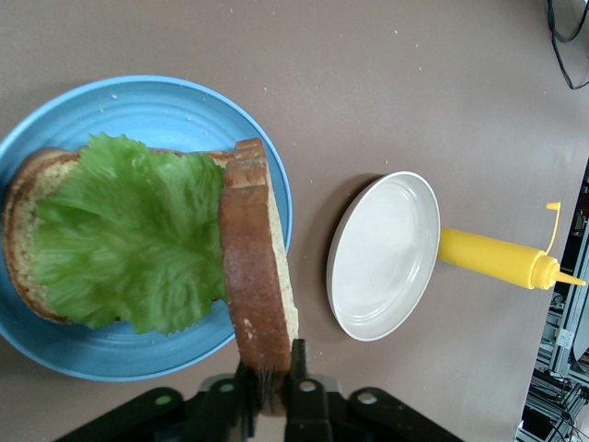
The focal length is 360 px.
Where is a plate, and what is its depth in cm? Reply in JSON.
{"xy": [383, 252], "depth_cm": 44.2}
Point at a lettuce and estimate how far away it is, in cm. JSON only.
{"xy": [127, 246], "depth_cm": 20.3}
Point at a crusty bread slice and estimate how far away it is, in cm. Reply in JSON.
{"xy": [43, 169], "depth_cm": 18.4}
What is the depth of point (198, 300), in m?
0.21
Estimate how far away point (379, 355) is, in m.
0.50
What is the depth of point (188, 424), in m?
0.09
